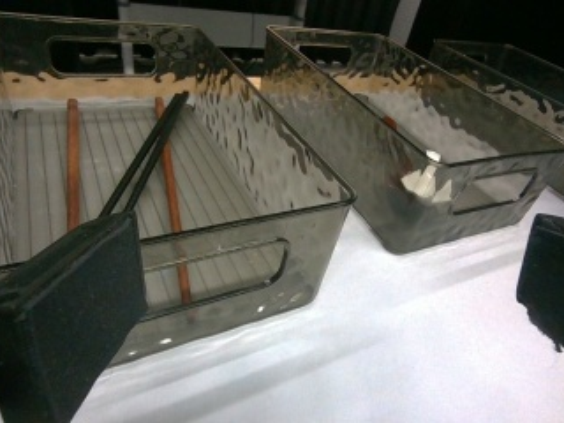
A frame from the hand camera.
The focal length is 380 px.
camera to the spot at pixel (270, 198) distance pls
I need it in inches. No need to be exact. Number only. 10
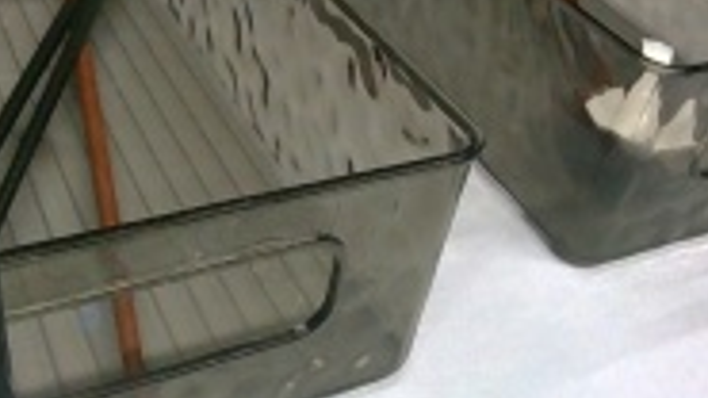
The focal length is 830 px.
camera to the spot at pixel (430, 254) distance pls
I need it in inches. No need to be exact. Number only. 8
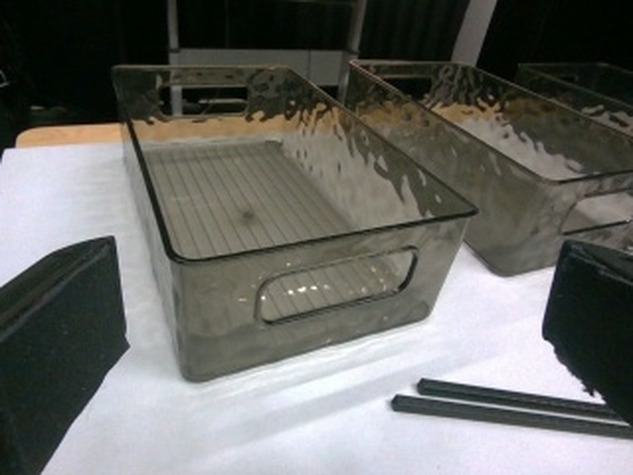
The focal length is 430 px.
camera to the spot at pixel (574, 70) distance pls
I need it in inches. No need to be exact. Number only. 23
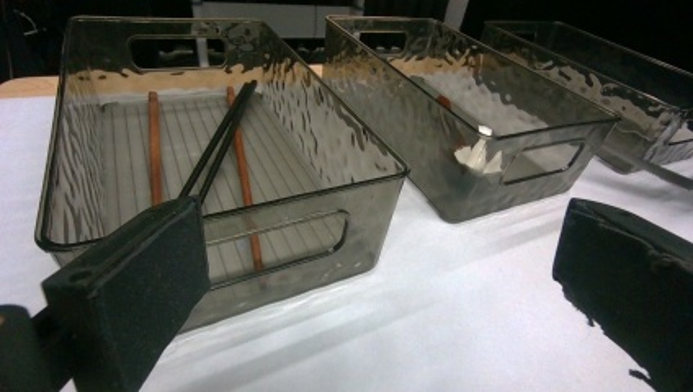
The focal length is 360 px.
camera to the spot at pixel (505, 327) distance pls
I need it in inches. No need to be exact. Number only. 8
